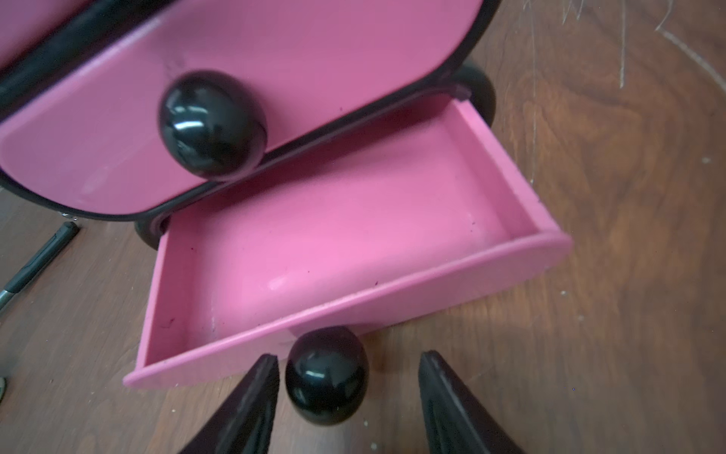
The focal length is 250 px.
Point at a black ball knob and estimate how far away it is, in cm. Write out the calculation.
Pixel: (326, 371)
Endpoints: (286, 386), (368, 366)
Size in pixels = sqrt((368 - 286)**2 + (386 - 366)**2) = 84 px
Physical size ~ 2.8 cm
Depth = focal length * physical size / size in pixels = 250 * 2.8 / 84 = 8.3 cm
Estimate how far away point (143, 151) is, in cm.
9.7
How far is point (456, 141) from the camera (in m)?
0.13
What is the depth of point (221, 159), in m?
0.08
